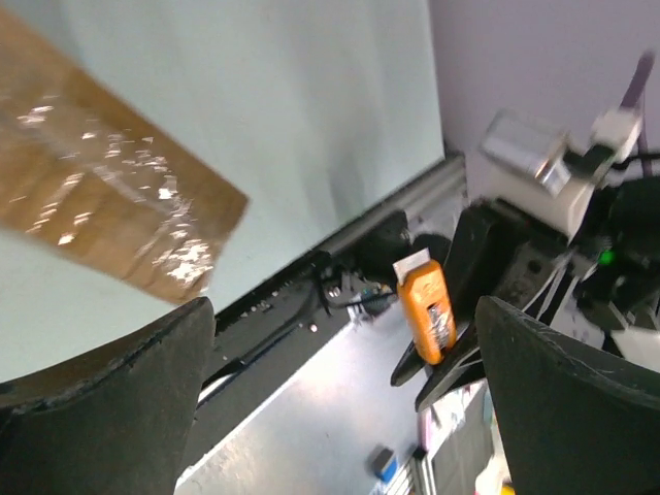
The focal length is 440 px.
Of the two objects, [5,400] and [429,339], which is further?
[429,339]

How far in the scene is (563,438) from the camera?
3.28 inches

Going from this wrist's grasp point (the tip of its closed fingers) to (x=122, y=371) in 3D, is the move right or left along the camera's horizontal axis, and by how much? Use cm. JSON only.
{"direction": "left", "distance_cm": 4.5}

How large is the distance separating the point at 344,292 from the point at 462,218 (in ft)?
1.17

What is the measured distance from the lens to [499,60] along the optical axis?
2.213 ft

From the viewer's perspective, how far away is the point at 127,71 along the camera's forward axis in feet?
1.22

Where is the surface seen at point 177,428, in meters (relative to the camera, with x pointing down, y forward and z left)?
(0.047, 0.116, 0.039)

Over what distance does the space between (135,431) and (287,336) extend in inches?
18.36

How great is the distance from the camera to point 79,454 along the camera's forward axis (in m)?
0.07

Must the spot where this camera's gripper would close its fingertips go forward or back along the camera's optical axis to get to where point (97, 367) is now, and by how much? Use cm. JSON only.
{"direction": "back", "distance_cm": 6.2}

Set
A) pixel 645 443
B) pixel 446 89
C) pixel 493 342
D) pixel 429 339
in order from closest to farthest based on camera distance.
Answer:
pixel 645 443 < pixel 493 342 < pixel 429 339 < pixel 446 89

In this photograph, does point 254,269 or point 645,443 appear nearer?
point 645,443

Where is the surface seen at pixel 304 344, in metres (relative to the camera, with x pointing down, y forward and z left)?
(0.127, 0.580, 0.032)

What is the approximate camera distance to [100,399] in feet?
0.26

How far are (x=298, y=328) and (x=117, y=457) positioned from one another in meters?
0.48

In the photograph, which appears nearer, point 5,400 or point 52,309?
point 5,400

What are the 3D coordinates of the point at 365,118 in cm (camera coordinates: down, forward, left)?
(-17.6, 59.9, -4.9)

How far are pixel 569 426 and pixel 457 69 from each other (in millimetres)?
743

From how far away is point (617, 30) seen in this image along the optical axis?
0.56 m

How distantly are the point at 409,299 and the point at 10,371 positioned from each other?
1.059 feet

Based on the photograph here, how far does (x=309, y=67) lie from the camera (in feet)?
1.68

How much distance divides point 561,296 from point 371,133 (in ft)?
1.35

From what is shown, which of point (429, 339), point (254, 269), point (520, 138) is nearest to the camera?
point (520, 138)

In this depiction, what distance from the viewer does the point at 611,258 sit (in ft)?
1.02

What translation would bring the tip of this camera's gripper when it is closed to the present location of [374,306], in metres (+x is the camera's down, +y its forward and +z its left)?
(0.072, 0.527, -0.064)

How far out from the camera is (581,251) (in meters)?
0.25

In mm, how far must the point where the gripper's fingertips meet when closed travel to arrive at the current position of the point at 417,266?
64
